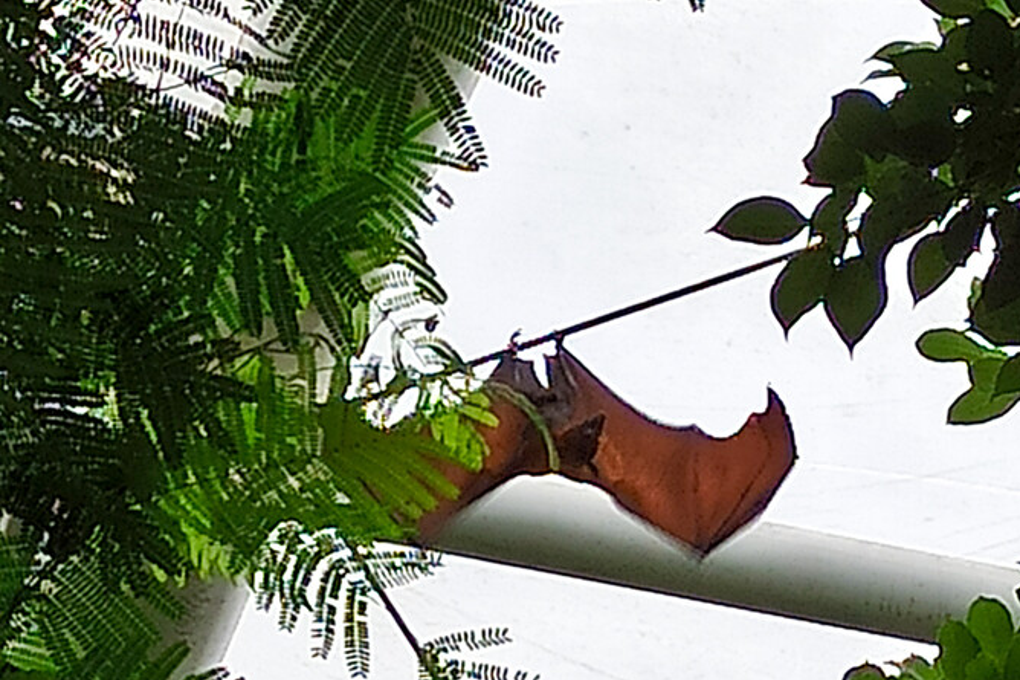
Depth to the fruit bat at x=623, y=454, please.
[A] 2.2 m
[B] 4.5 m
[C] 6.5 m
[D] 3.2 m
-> B
